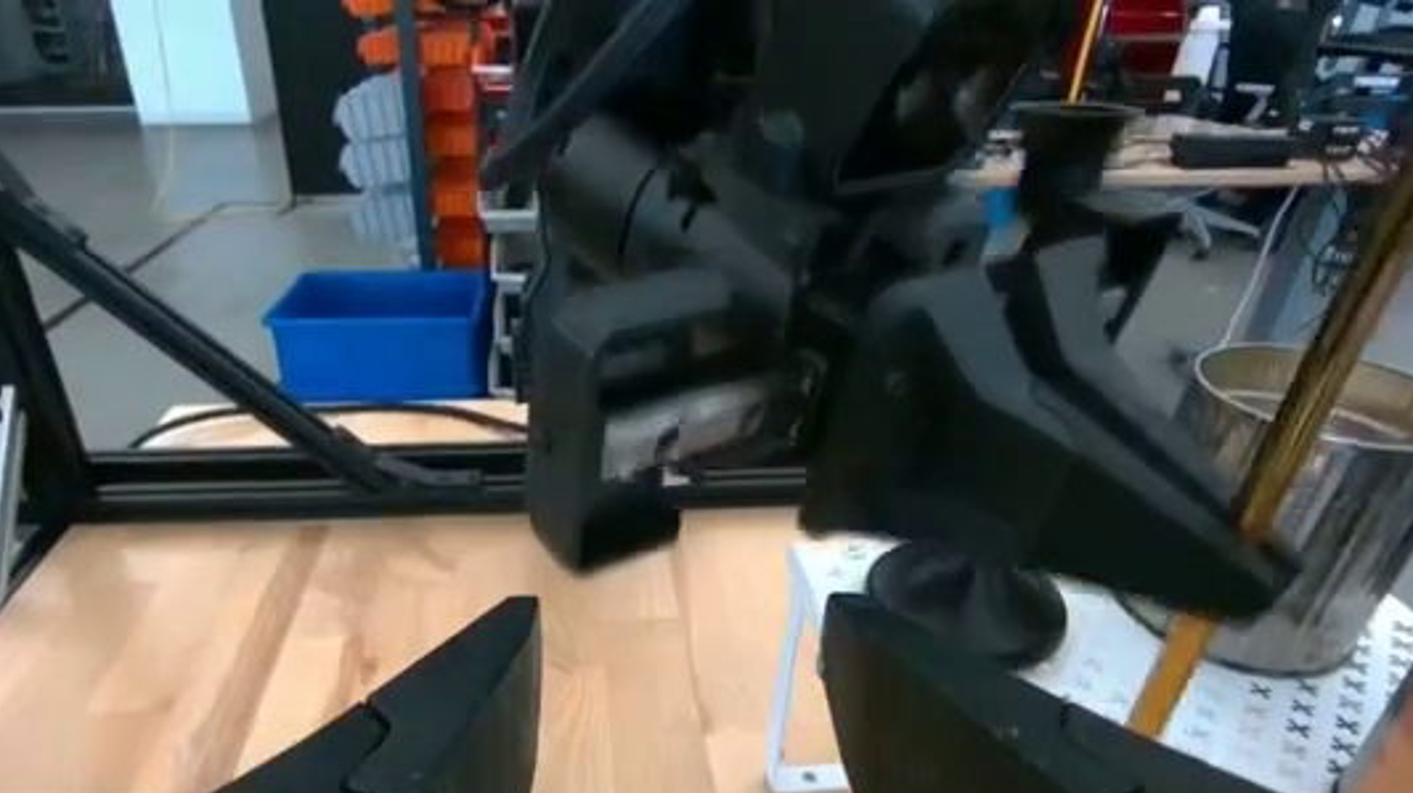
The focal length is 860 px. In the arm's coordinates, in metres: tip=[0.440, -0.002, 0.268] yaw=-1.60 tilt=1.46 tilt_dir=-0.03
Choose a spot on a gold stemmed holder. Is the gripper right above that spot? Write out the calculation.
Gold stemmed holder: at (1385, 253)
Where the gripper would land: below the image
Error right in the image ≈ 0.102 m
Error up in the image ≈ 0.033 m
Image right, in the arm's axes = (cos(yaw), sin(yaw)) = (cos(-1.60), sin(-1.60)) = (-0.029, -1.000)
Image up, in the arm's axes = (-sin(yaw), cos(yaw)) = (1.000, -0.029)
Move = error right × image right + error up × image up = 0.102 × (-0.029, -1.000) + 0.033 × (1.000, -0.029) = (0.030, -0.103) m
New position = tip + move = (0.440, -0.002) + (0.030, -0.103) = (0.470, -0.105) m
Distance to move = √(0.030² + (-0.103)²) = 0.107 m
Lined up (within 0.02 m)? 0.107 ≥ 0.02, so no
